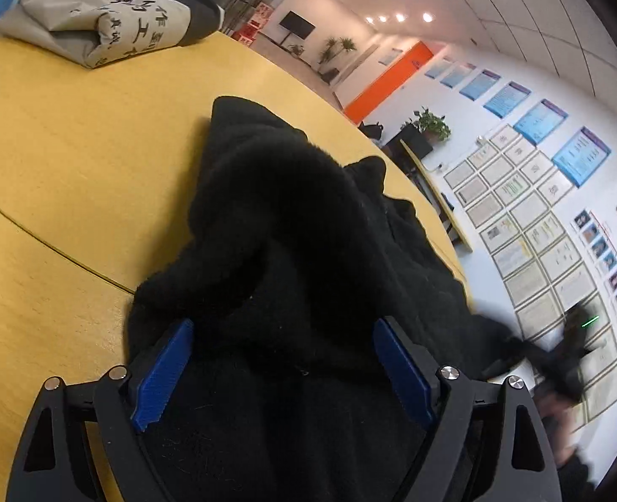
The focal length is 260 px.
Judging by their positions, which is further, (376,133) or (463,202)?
(376,133)

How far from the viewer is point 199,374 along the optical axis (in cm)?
10.5

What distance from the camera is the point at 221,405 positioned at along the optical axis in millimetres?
102

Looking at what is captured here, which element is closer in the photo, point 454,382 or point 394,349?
point 454,382

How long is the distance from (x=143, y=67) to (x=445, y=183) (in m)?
2.68

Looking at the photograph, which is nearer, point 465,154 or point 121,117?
point 121,117

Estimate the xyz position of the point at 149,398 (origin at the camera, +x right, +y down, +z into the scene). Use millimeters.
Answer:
(-48, 47, 61)

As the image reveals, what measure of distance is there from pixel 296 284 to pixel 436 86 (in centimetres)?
434.9

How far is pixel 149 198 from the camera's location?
0.14 m

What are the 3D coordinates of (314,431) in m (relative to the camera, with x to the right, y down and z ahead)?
(0.005, 0.092, 0.111)

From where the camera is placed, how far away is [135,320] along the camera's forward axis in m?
0.10

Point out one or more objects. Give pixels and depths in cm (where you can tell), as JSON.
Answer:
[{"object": "black fleece garment", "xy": [289, 241], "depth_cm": 11.1}, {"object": "yellow table", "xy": [65, 160]}]

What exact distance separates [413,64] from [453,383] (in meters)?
5.52

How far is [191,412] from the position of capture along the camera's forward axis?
3.65 inches

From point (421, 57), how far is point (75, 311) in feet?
18.47

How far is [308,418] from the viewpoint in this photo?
0.375 ft

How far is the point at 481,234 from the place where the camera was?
1.81 meters

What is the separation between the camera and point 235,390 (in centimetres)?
10.9
